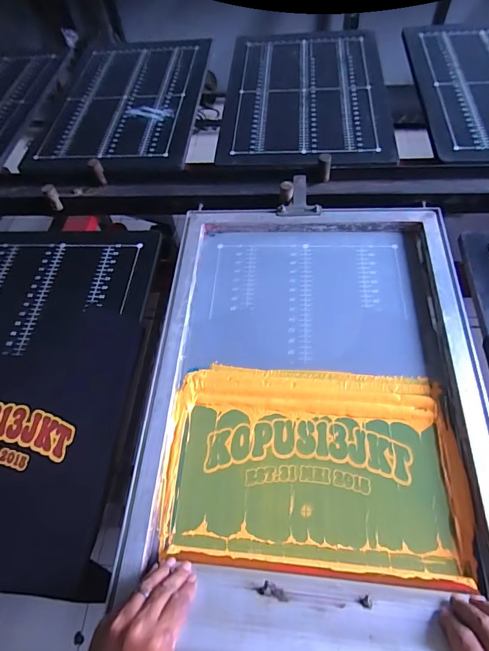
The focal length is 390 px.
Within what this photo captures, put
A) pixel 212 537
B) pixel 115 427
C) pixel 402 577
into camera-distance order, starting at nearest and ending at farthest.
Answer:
pixel 402 577 < pixel 212 537 < pixel 115 427

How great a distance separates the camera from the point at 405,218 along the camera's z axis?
693 mm

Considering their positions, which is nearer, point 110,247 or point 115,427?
point 115,427

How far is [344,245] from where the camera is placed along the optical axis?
2.301ft

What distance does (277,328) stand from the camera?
2.069 ft

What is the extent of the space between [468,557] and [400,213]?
1.765ft

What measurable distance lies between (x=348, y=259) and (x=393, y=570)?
1.535ft

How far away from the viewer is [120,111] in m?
0.96

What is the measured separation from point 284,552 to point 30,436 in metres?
0.40

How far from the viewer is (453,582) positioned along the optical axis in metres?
0.43

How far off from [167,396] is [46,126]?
0.79 meters

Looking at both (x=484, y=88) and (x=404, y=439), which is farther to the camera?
(x=484, y=88)

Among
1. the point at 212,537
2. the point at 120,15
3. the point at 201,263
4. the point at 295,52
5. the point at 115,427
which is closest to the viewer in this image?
the point at 212,537

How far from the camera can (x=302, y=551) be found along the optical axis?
0.47m

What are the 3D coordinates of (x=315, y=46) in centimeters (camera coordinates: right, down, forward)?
(19.2, -75.7, 104.5)

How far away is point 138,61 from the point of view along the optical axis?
1.06 meters

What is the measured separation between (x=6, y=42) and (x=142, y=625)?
92.39 inches

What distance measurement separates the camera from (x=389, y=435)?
529mm

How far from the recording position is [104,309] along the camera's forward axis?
2.214 feet

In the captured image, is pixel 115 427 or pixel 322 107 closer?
pixel 115 427

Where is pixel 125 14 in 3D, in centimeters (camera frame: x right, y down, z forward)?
(-58.6, -153.3, 189.8)

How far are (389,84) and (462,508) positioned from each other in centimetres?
95.3

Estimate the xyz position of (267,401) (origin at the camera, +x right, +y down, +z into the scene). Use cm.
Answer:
(3.4, 11.2, 56.8)
